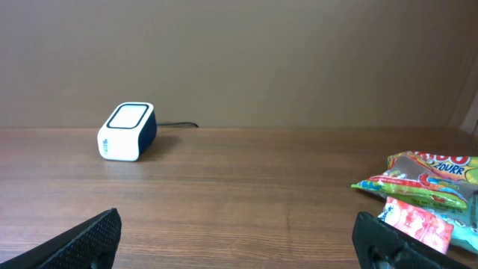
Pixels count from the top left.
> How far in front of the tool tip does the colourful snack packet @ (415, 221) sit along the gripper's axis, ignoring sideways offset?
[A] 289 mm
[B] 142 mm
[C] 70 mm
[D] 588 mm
[B]
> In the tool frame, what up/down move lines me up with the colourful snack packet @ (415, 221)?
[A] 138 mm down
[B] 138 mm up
[A]
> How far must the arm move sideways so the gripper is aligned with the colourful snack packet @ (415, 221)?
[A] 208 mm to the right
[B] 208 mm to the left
[A]
